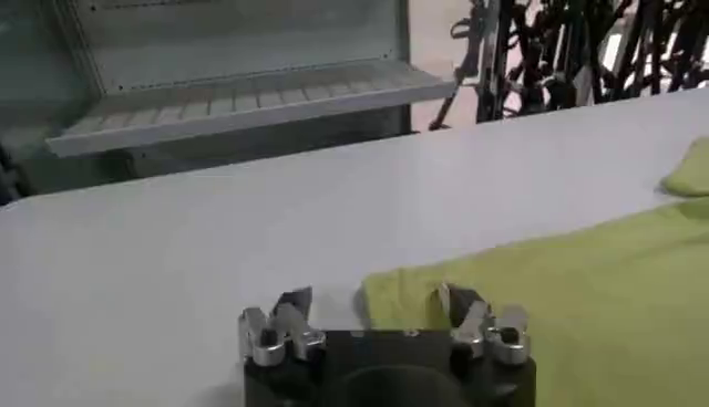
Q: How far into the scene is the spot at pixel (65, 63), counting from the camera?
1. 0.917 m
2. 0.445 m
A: 1
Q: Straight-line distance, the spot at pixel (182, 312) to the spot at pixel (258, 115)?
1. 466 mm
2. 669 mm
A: 2
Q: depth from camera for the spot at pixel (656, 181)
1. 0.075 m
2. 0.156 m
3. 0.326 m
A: 3
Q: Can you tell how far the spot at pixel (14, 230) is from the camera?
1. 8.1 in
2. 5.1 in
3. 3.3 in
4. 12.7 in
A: 4
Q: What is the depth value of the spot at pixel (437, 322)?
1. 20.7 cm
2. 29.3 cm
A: 1
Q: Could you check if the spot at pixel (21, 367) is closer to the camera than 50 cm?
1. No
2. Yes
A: 2
